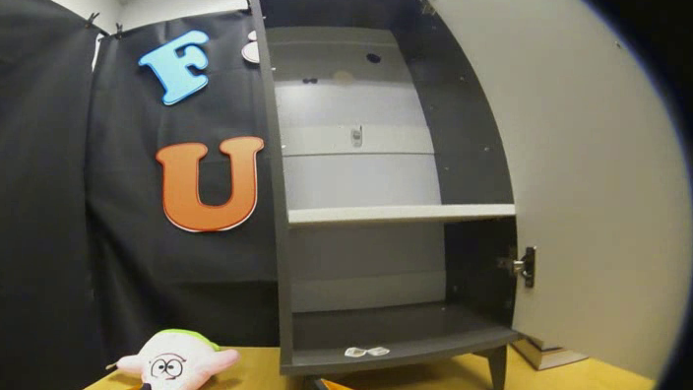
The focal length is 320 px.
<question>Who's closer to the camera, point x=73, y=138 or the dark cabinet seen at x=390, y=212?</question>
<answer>The dark cabinet seen at x=390, y=212, by the look of it.</answer>
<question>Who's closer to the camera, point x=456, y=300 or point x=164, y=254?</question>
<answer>Point x=456, y=300, by the look of it.</answer>
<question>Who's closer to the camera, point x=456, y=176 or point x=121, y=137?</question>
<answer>Point x=456, y=176, by the look of it.</answer>
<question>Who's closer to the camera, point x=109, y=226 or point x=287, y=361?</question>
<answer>Point x=287, y=361, by the look of it.</answer>
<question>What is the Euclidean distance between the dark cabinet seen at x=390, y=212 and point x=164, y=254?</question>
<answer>Best guess: 64.4 centimeters.</answer>
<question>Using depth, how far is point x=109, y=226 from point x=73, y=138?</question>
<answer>About 33.3 centimeters apart.</answer>
